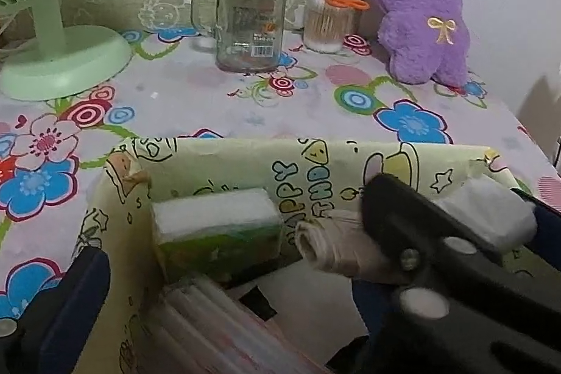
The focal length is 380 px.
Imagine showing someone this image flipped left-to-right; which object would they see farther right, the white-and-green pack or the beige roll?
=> The white-and-green pack.
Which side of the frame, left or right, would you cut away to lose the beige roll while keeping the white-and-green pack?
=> Right.
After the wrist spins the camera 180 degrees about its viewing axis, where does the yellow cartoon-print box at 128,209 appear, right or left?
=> Right.
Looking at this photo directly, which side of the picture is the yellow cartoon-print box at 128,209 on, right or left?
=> Left.
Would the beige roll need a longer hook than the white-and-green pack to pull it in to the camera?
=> No.
